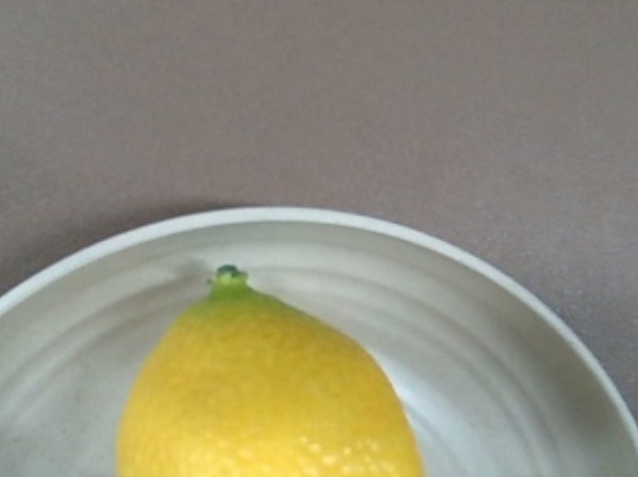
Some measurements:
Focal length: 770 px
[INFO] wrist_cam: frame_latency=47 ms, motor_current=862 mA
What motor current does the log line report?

862 mA

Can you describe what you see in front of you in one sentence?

A yellow lemon with a green stem end sits in a pale, round dish on a plain grey-brown surface.

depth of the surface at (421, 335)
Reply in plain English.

The depth is 187 millimeters.

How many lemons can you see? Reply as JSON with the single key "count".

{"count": 1}

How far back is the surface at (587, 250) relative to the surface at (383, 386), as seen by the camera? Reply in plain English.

58 millimeters farther.

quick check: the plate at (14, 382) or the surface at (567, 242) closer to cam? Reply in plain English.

The plate at (14, 382), it seems.

